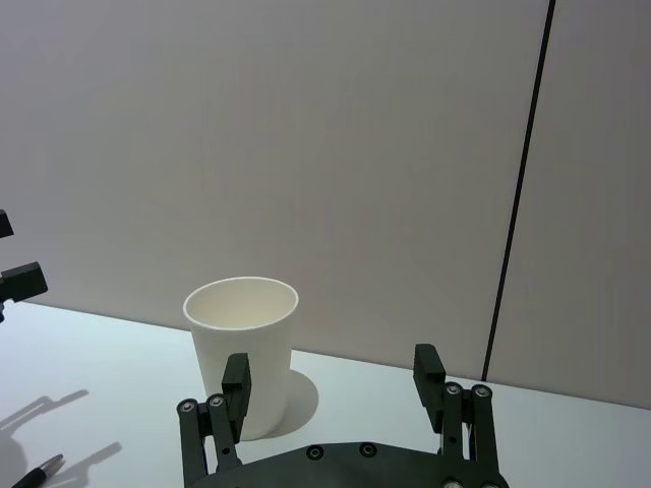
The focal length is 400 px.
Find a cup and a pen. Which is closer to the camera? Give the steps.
Cup: pixel (245, 314), depth ≈ 36.2 cm
Pen: pixel (48, 472), depth ≈ 29.6 cm
Comparison: 29.6 < 36.2
Closer to the camera: pen
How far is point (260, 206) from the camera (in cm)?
39.9
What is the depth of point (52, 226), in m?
0.482
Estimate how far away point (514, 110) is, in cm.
30.8
